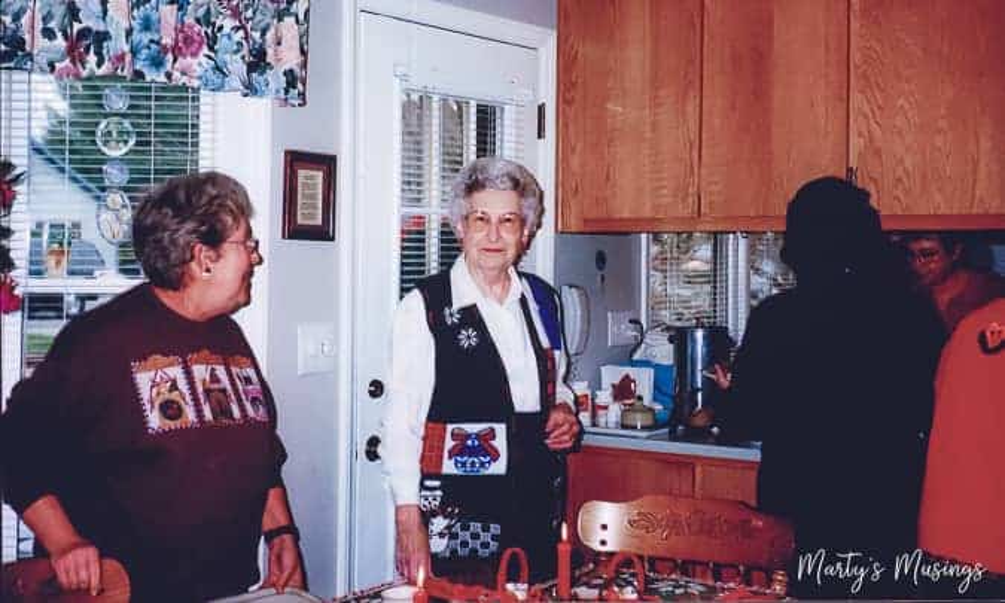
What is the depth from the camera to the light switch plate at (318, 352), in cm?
263.1
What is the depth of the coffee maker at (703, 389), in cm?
326.6
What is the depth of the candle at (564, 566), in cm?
146.9
